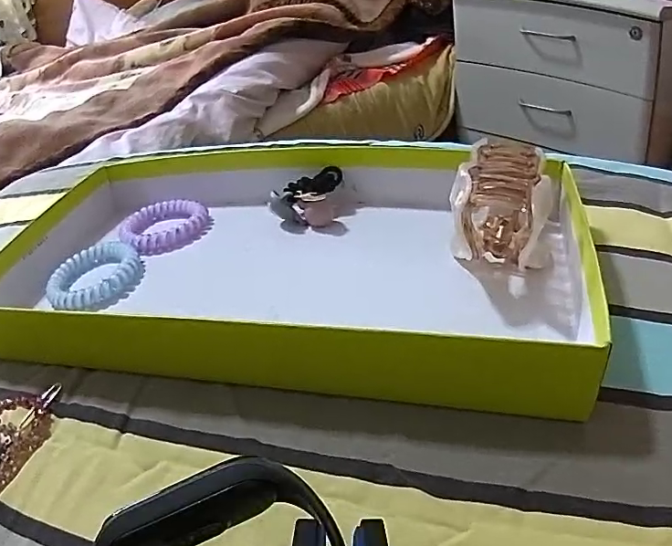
Q1. Quick one: depth of pixel 609,525? Tell me briefly.
A1. 13.7 cm from the camera.

Q2. Distance of pixel 99,305 from the lens? Tell me briefly.
A2. Roughly 25.4 cm.

Q3. What depth would a depth sensor at the camera report for pixel 342,280? Answer in a sentence.
A3. I'd estimate 25.0 cm.

Q4. Which is closest to the camera between pixel 670,545 and pixel 367,417? Answer in a sentence.
A4. Pretty sure it's pixel 670,545.

Q5. i need the depth for pixel 407,337
Tell me briefly.
A5. Roughly 16.9 cm from the viewpoint.

